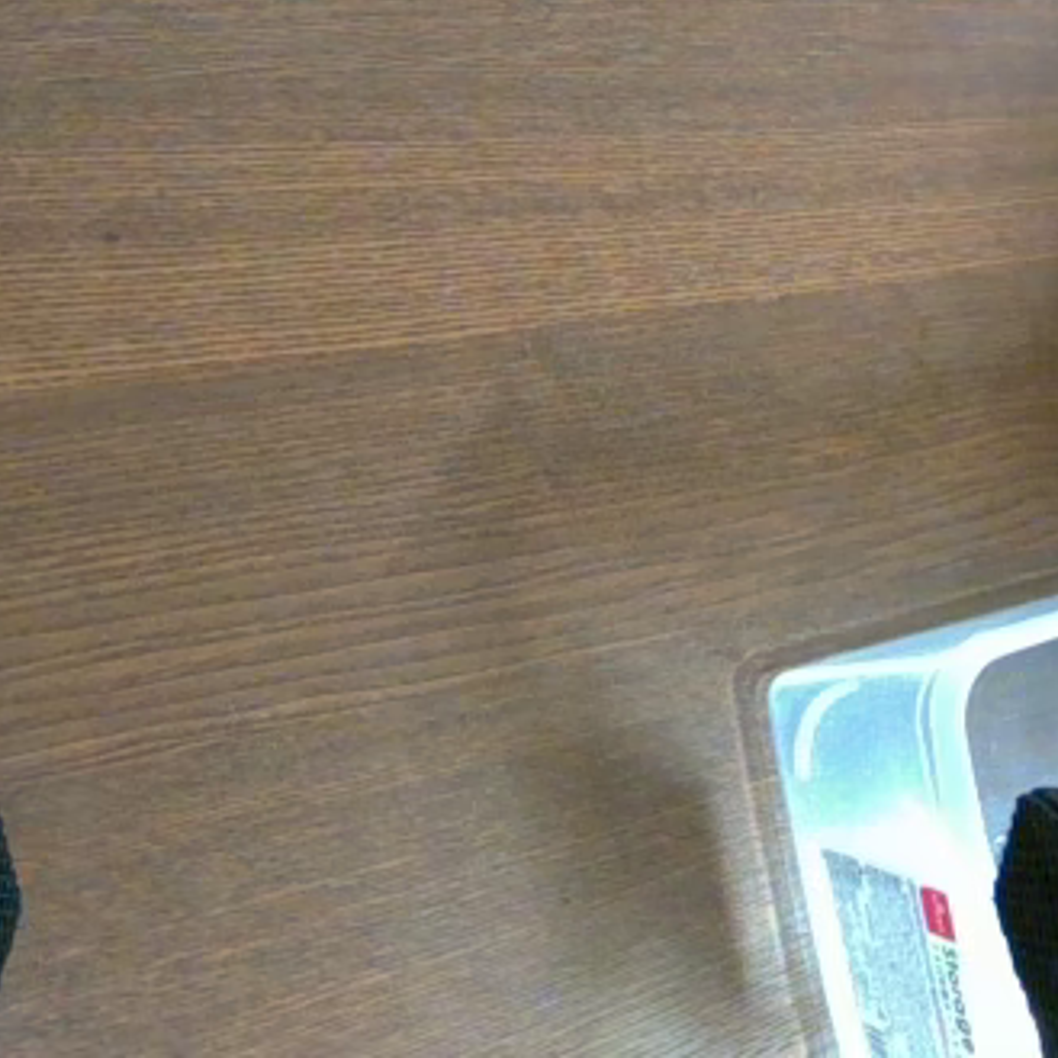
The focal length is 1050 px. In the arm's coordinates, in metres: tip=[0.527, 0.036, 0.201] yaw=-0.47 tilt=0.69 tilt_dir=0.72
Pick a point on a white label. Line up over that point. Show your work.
White label: at (892, 911)
Where the gripper would land: (288, 728)
Error right in the image ≈ 0.158 m
Error up in the image ≈ -0.046 m
Image right, in the arm's axes = (cos(yaw), sin(yaw)) = (cos(-0.47), sin(-0.47)) = (0.892, -0.453)
Image up, in the arm's axes = (-sin(yaw), cos(yaw)) = (0.453, 0.892)
Move = error right * image right + error up * image up = 0.158 * (0.892, -0.453) + (-0.046) * (0.453, 0.892) = (0.120, -0.113) m
New position = tip + move = (0.527, 0.036) + (0.120, -0.113) = (0.647, -0.077) m
Length of the move = sqrt(0.120^2 + (-0.113)^2) = 0.165 m
Lined up before moving (within 0.02 m)? 0.165 >= 0.02, so no
